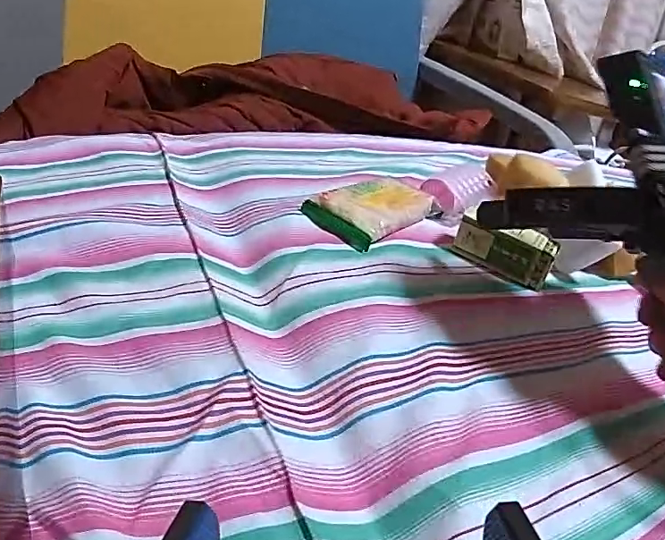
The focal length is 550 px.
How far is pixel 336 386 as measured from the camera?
253 millimetres

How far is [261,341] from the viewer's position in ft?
0.887

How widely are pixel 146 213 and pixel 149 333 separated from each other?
125 mm

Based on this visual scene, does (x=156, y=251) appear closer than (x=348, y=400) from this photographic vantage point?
No

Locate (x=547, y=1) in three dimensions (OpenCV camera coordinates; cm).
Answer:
(57.2, -76.5, 130.6)

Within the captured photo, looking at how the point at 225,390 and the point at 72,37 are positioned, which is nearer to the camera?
the point at 225,390

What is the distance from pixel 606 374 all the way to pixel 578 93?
118.5cm

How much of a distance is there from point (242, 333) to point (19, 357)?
112 mm

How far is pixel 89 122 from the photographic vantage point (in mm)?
566

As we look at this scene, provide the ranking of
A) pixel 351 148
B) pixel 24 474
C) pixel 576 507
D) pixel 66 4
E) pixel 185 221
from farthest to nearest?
pixel 66 4, pixel 351 148, pixel 185 221, pixel 576 507, pixel 24 474

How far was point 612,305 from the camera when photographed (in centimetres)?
37.6

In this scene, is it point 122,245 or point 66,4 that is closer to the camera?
point 122,245

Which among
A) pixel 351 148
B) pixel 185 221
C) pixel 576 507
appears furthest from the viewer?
pixel 351 148

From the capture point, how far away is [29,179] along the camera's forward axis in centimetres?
38.5

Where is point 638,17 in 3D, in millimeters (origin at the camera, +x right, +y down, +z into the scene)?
(1030, -927, 1552)

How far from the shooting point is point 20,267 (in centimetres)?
28.8

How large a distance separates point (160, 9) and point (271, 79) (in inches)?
16.52

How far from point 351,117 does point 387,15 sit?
57.4cm

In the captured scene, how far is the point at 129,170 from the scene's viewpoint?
1.369 feet

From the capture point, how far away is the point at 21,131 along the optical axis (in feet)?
1.758

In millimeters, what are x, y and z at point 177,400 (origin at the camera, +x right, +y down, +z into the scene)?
(-66, 54, 222)

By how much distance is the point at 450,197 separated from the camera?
421mm

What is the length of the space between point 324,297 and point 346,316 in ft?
0.066
